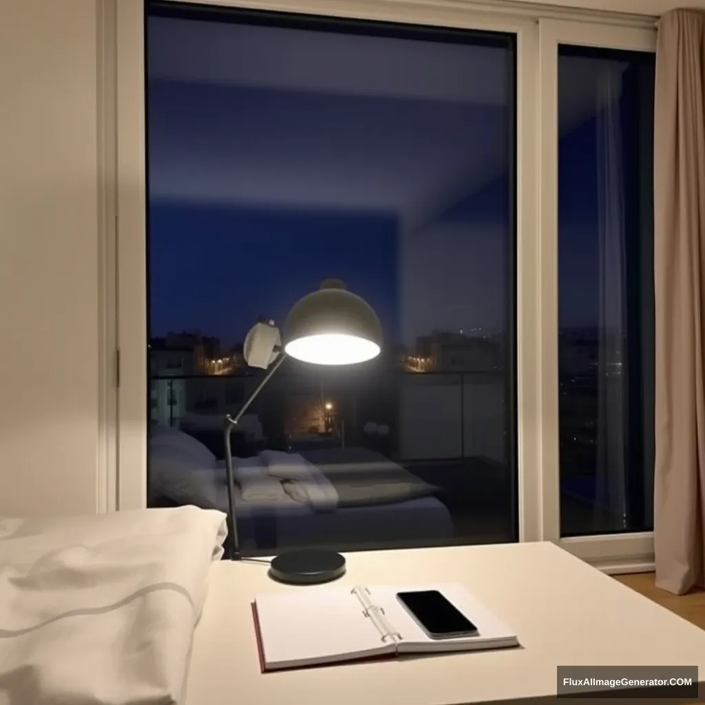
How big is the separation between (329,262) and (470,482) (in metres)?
0.89

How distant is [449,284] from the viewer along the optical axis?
234cm

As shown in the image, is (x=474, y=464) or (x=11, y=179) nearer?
(x=11, y=179)

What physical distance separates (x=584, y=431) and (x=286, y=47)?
162cm

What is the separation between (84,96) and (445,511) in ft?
5.57

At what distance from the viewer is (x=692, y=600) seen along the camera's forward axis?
2221 millimetres

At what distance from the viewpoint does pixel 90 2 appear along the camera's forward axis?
1.96 meters

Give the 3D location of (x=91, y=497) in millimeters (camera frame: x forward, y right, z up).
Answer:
(1957, -728, -405)

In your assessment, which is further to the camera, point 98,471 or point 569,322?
point 569,322

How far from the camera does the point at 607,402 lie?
2.45m

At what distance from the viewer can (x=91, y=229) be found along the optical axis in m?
1.96

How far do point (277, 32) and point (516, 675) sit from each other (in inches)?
76.9

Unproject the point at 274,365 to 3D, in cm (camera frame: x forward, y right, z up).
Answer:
(175, -20, -3)

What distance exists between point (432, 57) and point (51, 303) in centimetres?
144

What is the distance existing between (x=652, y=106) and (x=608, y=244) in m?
0.50

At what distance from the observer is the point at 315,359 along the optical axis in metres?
1.66

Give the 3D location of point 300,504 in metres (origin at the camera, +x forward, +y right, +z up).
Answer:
(2.28, -0.17, -0.50)

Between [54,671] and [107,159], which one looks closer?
[54,671]

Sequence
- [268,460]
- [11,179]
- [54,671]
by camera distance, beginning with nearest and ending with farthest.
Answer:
[54,671]
[11,179]
[268,460]

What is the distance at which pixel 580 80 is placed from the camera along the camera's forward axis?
2.41m

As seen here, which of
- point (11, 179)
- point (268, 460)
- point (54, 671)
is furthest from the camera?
point (268, 460)

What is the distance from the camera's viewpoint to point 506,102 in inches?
93.3

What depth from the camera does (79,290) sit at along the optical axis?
1944 mm
